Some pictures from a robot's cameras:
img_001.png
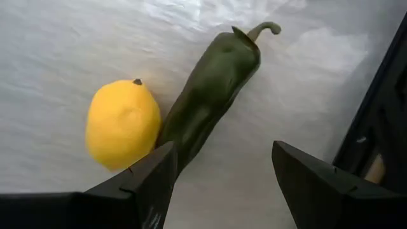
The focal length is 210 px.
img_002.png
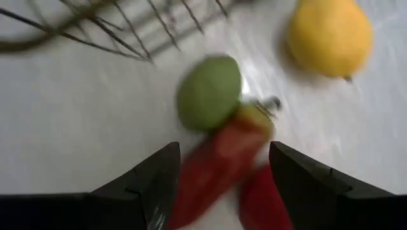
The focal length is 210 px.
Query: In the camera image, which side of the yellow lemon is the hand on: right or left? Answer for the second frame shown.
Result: left
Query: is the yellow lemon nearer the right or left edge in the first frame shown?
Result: left
